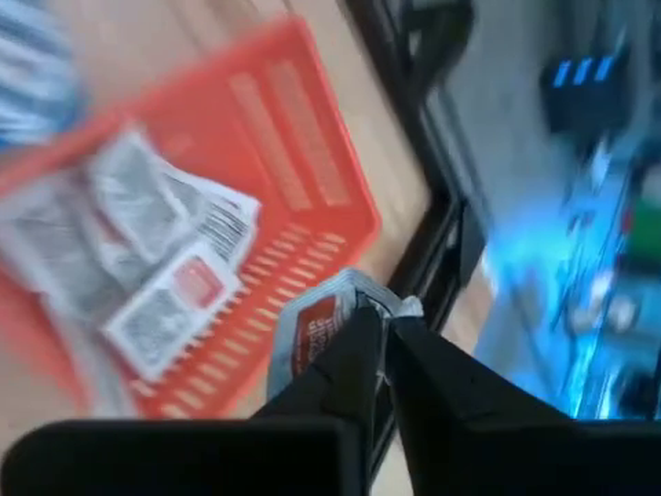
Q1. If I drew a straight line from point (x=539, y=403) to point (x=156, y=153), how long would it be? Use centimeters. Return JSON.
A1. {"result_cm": 18.5}

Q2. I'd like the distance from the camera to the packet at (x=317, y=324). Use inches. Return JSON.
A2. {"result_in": 4.2}

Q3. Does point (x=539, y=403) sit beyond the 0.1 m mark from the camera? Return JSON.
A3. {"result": false}

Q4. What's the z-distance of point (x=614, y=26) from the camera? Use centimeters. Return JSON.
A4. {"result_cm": 263.3}

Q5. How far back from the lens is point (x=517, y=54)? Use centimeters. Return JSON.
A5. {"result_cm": 242.9}

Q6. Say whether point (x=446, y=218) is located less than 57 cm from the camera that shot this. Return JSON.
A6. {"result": true}

